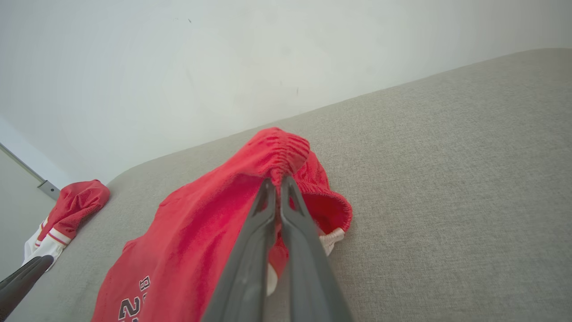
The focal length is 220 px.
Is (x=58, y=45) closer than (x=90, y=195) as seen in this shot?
No

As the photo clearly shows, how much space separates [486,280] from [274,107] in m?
0.594

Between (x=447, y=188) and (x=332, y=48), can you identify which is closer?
(x=447, y=188)

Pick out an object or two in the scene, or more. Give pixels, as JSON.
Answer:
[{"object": "gathered elastic waistband", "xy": [283, 154]}, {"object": "red fabric", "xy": [201, 233]}]

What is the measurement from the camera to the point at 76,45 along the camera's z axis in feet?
2.011

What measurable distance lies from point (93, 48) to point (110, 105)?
0.172 m

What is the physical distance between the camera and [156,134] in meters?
0.756

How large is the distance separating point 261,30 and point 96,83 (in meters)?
0.568

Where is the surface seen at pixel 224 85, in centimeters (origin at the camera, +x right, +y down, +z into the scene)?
(-18.0, -26.5, 62.2)

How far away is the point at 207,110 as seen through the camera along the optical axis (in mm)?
676

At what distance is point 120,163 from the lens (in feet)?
2.843

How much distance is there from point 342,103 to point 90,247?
0.496 metres

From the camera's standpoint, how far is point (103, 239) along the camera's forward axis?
332 millimetres

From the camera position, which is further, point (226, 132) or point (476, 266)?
point (226, 132)

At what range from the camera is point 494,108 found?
249mm

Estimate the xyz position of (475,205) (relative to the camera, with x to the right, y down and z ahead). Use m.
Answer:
(0.153, 0.022, 0.176)

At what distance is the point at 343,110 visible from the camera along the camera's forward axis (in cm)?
38.7

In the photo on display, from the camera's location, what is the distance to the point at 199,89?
25.26 inches
